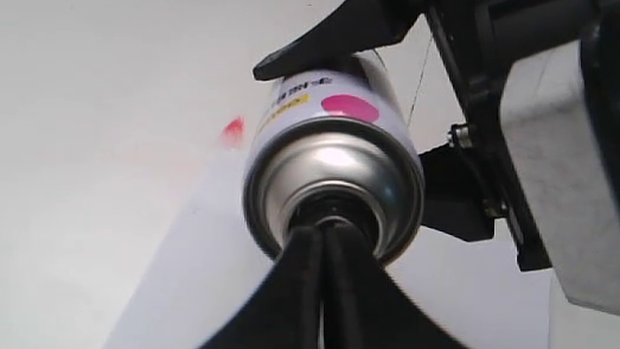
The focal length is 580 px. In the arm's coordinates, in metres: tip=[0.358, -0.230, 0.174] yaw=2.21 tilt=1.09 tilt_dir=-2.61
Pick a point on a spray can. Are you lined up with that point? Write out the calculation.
Spray can: pixel (339, 157)
Going straight down, the gripper lands: below the image
Error right in the image: about 0.006 m
Error up in the image: about 0.044 m
Image right, in the arm's axes = (cos(yaw), sin(yaw)) = (cos(2.21), sin(2.21)) = (-0.597, 0.803)
Image up, in the arm's axes = (-sin(yaw), cos(yaw)) = (-0.803, -0.597)
Move = error right * image right + error up * image up = 0.006 * (-0.597, 0.803) + 0.044 * (-0.803, -0.597) = (-0.039, -0.021) m
New position = tip + move = (0.358, -0.230) + (-0.039, -0.021) = (0.319, -0.251) m
Length of the move = sqrt((-0.039)^2 + (-0.021)^2) = 0.044 m
Lined up (within 0.02 m)? 0.044 >= 0.02, so no
